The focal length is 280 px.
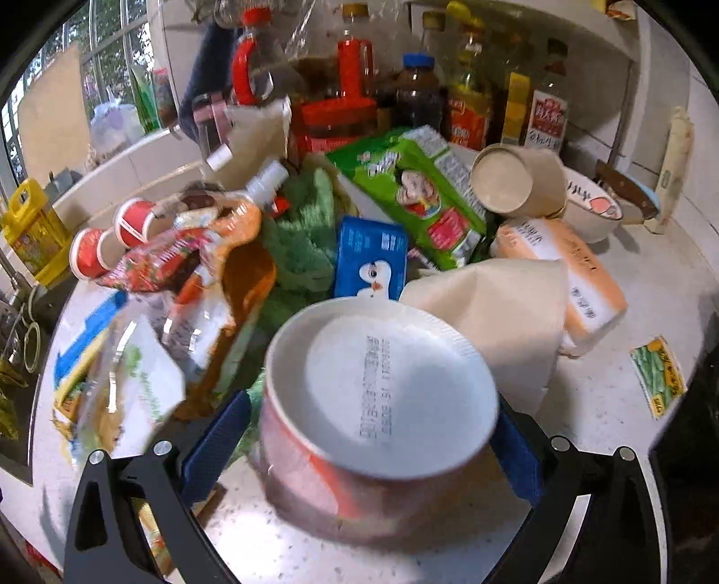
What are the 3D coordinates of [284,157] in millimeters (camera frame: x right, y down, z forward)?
(-49, -96, 148)

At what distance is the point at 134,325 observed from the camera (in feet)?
0.402

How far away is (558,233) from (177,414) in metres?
0.283

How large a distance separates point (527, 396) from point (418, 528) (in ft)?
0.288

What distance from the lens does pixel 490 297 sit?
0.409ft

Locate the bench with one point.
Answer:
(607, 405)

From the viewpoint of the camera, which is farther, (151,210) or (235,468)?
(151,210)

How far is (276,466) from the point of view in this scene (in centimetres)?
7.7

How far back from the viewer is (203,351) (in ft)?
0.388

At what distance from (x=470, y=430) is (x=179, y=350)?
13.7 centimetres

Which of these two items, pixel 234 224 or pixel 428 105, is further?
pixel 428 105

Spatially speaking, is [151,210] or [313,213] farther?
[151,210]

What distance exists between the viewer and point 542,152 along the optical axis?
0.171 meters

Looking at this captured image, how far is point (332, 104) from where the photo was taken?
0.236 metres

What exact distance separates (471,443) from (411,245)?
130 mm

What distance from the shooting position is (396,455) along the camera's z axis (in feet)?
0.211

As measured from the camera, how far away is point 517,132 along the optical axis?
29.5cm

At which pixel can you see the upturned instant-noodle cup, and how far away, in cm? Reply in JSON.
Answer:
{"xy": [381, 396], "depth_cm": 8.0}

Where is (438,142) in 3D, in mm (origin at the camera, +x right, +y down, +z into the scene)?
(58, -129, 176)
